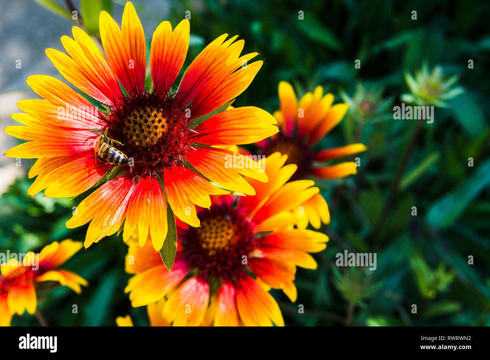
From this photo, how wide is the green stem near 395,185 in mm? about 3 millimetres
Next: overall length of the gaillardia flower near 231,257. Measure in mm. about 67 millimetres
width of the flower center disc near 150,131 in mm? about 25 millimetres
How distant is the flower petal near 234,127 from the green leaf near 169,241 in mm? about 35 millimetres
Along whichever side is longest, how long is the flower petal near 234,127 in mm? about 24 millimetres
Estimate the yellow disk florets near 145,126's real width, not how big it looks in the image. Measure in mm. about 12 millimetres
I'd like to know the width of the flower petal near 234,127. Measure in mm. about 10 millimetres
